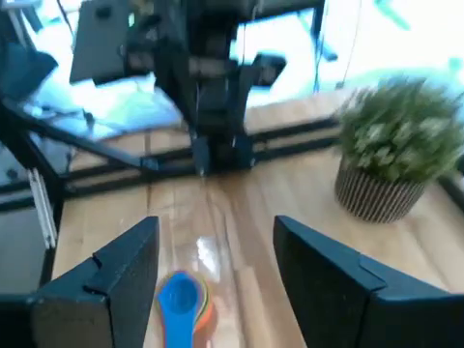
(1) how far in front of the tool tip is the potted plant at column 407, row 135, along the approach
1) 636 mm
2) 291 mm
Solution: 2) 291 mm
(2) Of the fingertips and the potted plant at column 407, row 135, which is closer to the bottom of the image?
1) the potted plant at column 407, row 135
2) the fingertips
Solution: 2) the fingertips
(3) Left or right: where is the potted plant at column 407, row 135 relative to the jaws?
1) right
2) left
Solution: 1) right
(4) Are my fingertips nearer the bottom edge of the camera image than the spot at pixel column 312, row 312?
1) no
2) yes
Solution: 1) no
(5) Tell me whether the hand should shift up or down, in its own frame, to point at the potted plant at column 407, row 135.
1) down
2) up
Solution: 1) down
